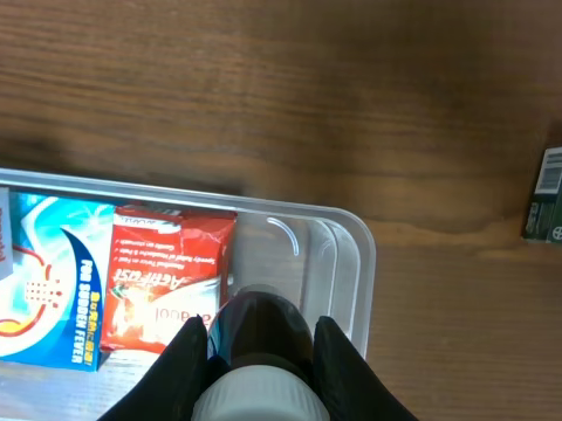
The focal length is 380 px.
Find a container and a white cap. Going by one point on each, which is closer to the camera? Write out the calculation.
Container: at (303, 244), depth: about 25.4 cm
White cap: at (259, 393), depth: about 6.6 cm
Comparison: 6.6 < 25.4
Answer: white cap
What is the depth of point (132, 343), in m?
0.22
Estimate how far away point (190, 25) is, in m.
0.24
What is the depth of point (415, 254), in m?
0.26
